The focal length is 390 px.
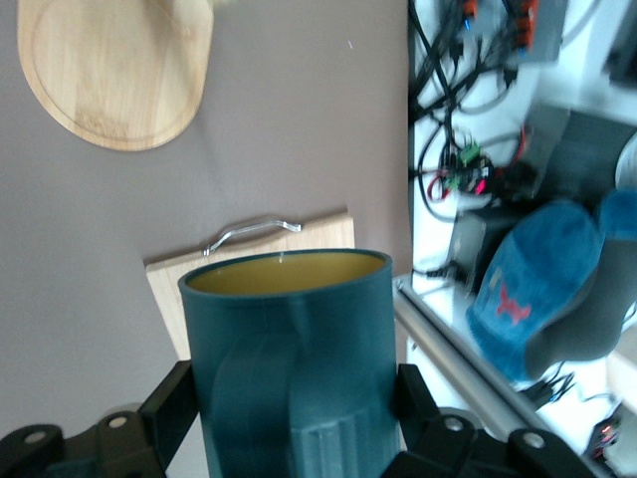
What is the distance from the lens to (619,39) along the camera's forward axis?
51.3 cm

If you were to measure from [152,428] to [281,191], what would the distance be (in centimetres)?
34.0

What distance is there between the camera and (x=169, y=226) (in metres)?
0.406

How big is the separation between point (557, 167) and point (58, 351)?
25.30 inches

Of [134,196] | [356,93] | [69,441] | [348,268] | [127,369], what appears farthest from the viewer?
[127,369]

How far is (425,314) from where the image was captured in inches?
19.87

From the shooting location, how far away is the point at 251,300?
109 millimetres

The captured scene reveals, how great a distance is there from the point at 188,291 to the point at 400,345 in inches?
21.75

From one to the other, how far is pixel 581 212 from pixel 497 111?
0.163 meters

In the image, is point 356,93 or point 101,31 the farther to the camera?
point 356,93

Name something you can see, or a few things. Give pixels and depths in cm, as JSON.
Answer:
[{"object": "cup", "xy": [290, 369], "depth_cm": 10.2}]

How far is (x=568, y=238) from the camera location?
44.6 centimetres

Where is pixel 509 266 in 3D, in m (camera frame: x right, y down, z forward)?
(0.233, 0.029, 0.477)

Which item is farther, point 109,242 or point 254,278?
point 109,242

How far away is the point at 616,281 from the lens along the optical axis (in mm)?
542

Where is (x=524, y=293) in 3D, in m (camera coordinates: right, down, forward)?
(0.247, 0.061, 0.468)

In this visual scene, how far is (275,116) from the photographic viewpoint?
39.4 cm

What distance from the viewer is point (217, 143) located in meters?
0.386
